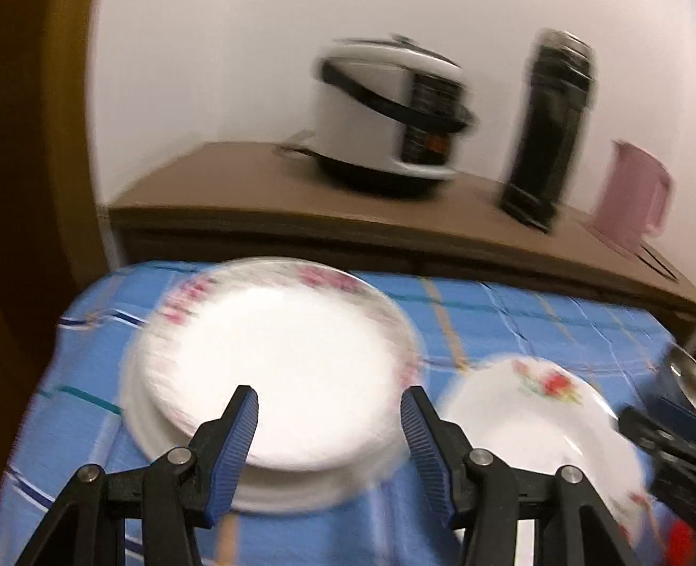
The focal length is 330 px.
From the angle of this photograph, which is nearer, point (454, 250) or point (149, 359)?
point (149, 359)

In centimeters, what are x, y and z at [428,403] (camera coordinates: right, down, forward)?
(2.7, 3.9, 10.0)

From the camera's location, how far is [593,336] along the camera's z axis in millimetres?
309

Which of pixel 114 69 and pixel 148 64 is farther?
pixel 148 64

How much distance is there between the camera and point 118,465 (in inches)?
4.96

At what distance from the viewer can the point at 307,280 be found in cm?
26.2

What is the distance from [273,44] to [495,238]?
55.0 cm

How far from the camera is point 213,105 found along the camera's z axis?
0.565 m

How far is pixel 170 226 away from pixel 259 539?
12.21 inches

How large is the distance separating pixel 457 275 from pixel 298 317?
0.216 metres

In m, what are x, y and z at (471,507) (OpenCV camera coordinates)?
(0.030, 0.051, 0.058)

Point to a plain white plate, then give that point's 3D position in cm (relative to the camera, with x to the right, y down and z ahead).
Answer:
(271, 495), at (-3.6, 10.4, 13.3)

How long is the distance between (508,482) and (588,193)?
98.9 centimetres

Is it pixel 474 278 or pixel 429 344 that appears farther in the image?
pixel 474 278

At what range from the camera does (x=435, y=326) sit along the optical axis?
274 mm

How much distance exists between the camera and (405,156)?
36.1cm

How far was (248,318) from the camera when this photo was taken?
0.232m

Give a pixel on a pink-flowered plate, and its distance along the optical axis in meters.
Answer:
(287,357), 0.216 meters

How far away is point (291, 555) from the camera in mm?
112
